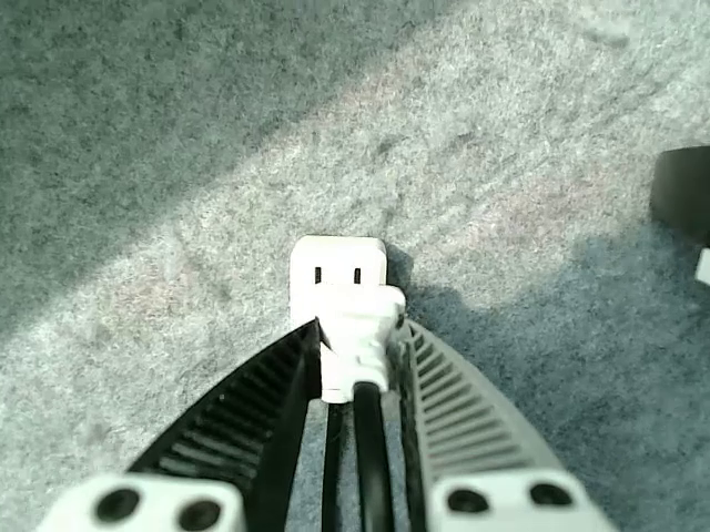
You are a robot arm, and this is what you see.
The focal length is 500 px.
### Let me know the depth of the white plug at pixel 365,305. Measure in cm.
Looks like 13.7 cm.

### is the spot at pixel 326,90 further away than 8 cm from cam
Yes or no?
yes

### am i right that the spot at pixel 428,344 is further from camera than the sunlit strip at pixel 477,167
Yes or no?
no

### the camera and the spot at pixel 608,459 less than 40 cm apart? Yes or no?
yes

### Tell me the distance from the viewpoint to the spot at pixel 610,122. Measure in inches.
The camera is 6.5 in from the spot at pixel 610,122.

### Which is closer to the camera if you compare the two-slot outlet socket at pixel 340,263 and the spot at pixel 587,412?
The two-slot outlet socket at pixel 340,263 is closer.

